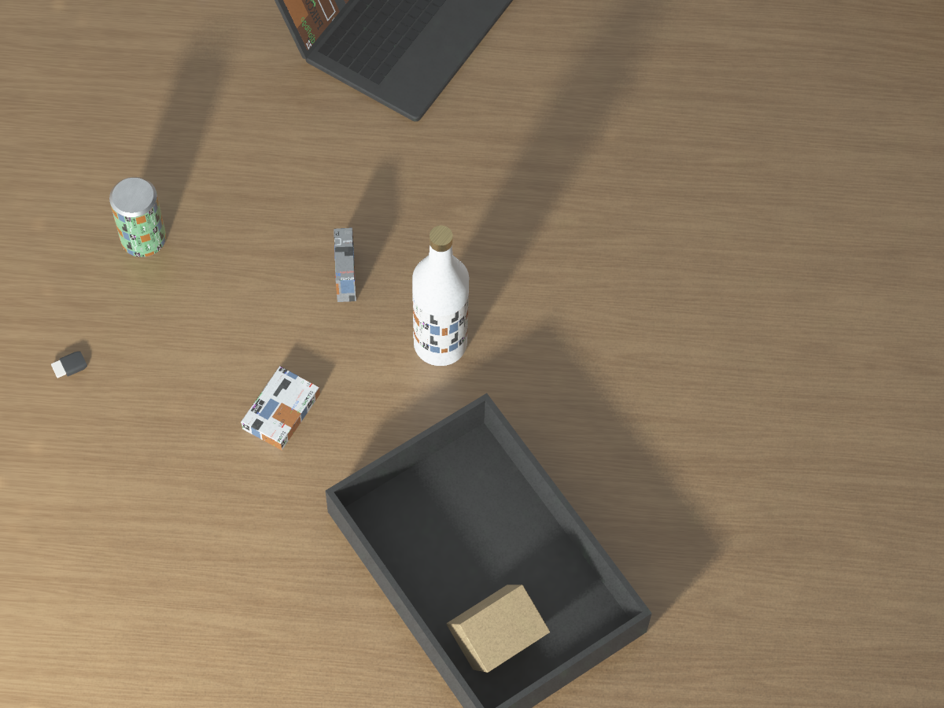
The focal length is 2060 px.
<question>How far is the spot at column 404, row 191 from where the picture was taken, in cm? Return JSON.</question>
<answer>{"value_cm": 304}</answer>
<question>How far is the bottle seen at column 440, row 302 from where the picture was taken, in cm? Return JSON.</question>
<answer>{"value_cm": 275}</answer>
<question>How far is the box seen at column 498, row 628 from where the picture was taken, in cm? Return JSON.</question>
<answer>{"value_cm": 265}</answer>
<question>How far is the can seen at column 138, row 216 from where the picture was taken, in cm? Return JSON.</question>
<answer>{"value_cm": 288}</answer>
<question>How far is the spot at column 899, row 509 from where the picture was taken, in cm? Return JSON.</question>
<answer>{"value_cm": 283}</answer>
